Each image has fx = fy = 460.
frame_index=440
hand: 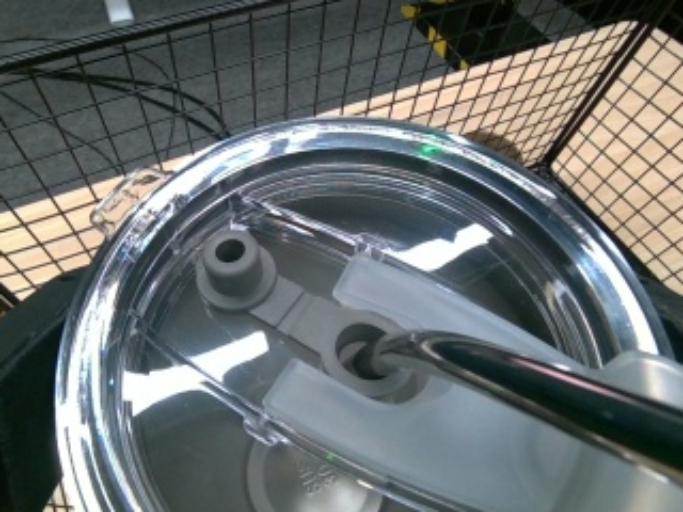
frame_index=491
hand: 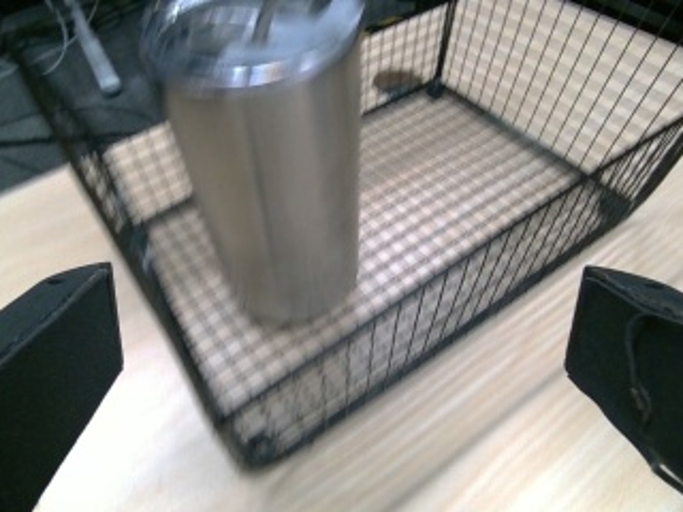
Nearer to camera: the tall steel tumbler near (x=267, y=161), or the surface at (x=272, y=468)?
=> The tall steel tumbler near (x=267, y=161).
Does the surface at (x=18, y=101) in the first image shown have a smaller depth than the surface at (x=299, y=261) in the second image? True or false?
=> False.
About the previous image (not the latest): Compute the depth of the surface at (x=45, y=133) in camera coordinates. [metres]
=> 1.095 m.
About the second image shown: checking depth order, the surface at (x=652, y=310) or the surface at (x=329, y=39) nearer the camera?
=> The surface at (x=652, y=310).
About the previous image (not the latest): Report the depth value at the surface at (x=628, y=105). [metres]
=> 0.386 m.
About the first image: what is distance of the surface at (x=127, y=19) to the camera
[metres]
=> 1.317 m.
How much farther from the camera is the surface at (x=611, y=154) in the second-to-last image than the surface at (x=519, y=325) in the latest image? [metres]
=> 0.059 m.
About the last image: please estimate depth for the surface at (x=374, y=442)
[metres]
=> 0.254 m.
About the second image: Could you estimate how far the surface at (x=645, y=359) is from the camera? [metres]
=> 0.070 m.
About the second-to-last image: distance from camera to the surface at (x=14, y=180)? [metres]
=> 1.009 m.
